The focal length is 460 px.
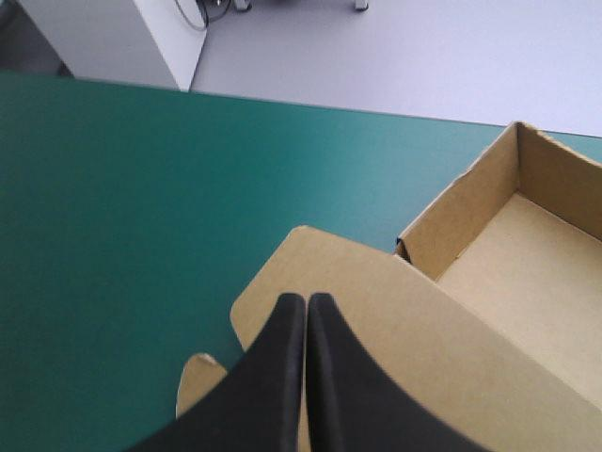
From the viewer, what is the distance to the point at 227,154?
0.657 metres

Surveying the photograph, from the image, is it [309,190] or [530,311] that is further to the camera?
[309,190]

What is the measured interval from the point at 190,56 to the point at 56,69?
2.051ft

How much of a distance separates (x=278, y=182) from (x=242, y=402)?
21.54 inches

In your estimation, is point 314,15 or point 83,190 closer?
point 83,190

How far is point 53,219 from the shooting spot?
63.7 centimetres

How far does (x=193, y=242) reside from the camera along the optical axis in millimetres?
583

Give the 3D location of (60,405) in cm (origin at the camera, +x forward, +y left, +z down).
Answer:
(49.5, 25.2, 21.2)

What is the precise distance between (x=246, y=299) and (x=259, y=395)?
0.407m

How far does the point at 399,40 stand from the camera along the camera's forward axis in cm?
234.9

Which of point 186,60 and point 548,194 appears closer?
point 548,194

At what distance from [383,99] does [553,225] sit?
1705mm

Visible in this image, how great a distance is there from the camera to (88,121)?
74.0cm

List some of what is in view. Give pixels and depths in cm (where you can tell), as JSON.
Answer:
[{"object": "lid", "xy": [376, 310]}, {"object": "tray", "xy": [513, 274], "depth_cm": 49.9}]

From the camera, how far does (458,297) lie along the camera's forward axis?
1.622ft

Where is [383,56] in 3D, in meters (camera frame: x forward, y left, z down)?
(2.303, -0.411, -0.726)

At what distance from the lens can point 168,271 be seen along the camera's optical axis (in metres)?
0.563

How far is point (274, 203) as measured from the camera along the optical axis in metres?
0.597
